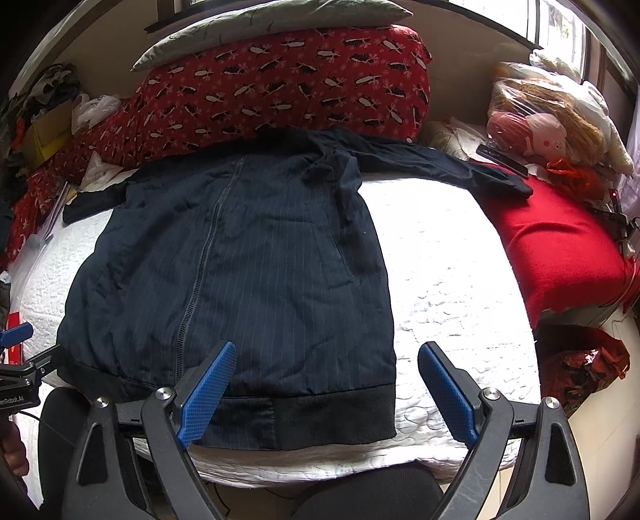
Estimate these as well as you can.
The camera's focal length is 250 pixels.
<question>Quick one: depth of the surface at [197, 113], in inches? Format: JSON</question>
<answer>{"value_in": 18.6}</answer>
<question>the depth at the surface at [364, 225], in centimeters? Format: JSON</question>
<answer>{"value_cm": 29.2}</answer>
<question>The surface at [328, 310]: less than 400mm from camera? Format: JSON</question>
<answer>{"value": true}</answer>
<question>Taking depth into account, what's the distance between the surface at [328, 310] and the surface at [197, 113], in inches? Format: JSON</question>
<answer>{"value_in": 23.7}</answer>
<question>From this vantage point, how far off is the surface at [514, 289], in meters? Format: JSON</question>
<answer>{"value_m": 0.278}</answer>
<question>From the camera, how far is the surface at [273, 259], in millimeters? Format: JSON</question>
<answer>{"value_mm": 279}</answer>
